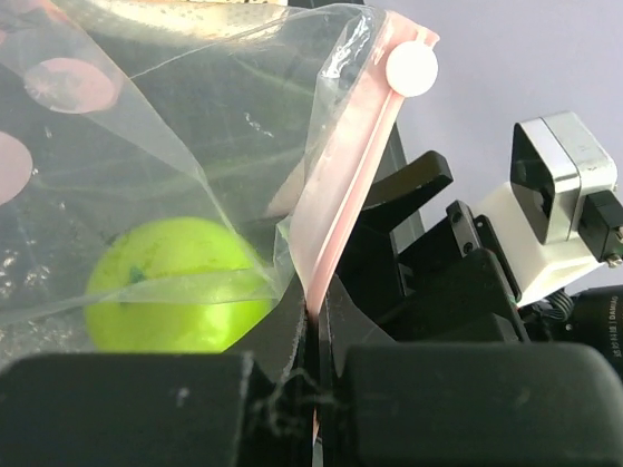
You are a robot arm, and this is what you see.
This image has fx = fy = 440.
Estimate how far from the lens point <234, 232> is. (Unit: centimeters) 24.1
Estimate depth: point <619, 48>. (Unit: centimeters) 54.4
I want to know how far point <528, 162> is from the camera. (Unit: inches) 7.0
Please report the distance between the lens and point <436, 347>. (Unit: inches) 1.4
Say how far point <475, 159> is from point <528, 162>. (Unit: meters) 0.568
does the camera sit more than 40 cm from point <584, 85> yep
